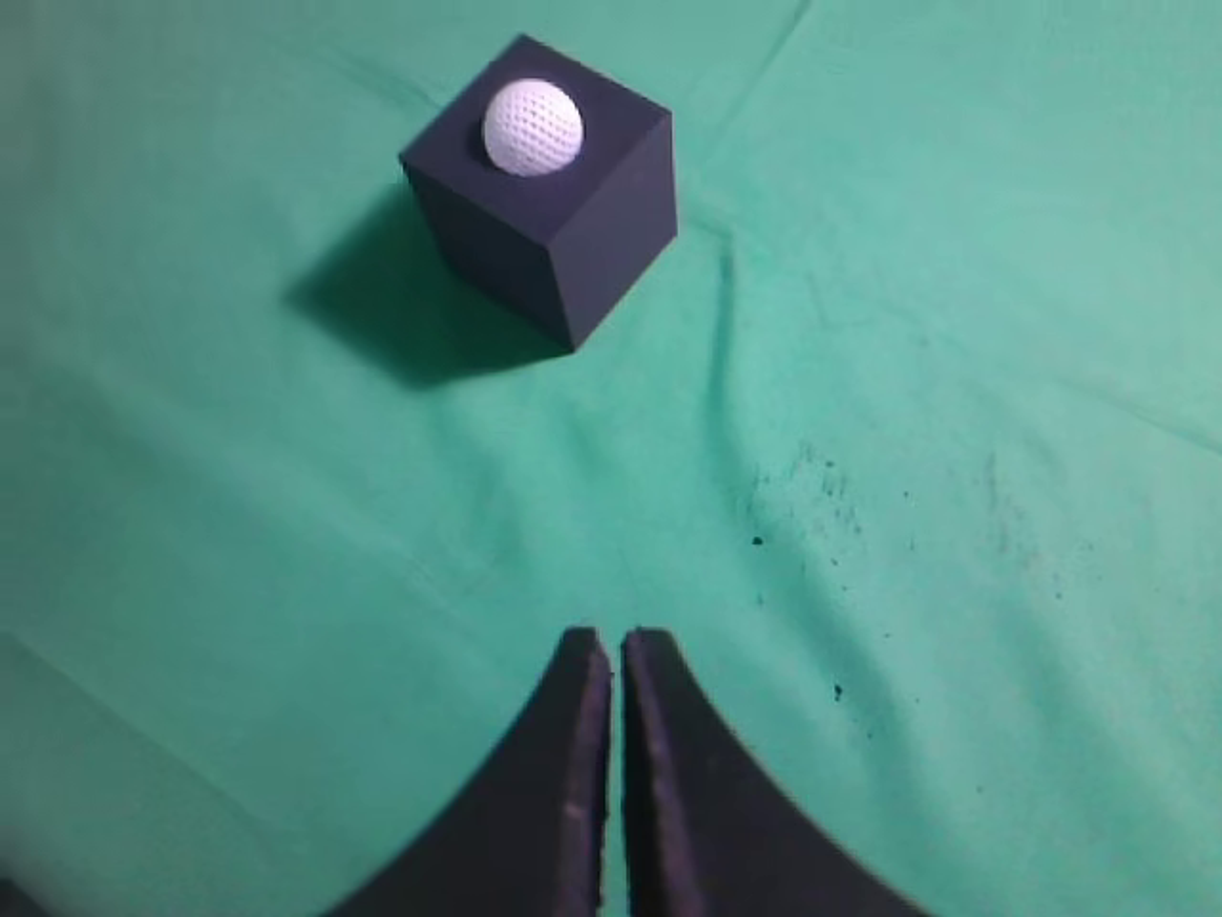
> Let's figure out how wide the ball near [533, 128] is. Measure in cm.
Around 4.0 centimetres
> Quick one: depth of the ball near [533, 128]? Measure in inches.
Around 14.3 inches
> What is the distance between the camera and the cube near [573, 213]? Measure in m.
Around 0.360 metres
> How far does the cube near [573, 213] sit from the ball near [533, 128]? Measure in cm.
Around 3.7 centimetres
